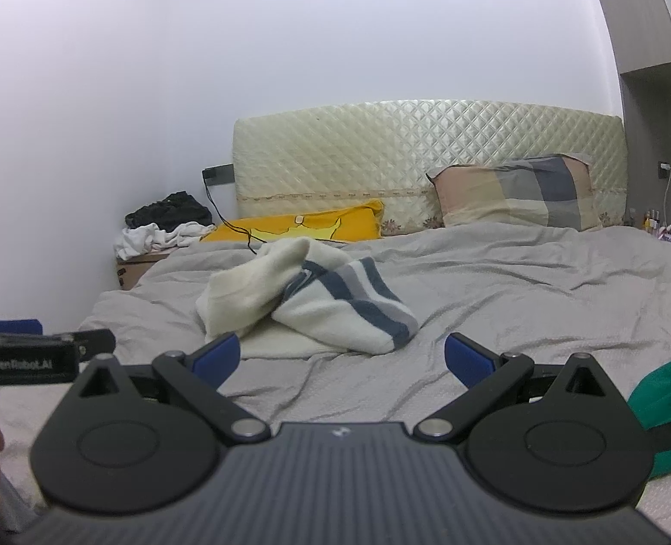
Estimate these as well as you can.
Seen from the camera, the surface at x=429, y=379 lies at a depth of 36.2 centimetres.
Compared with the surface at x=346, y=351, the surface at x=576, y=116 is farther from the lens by 50.2 centimetres.
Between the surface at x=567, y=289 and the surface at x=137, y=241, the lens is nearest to the surface at x=567, y=289.
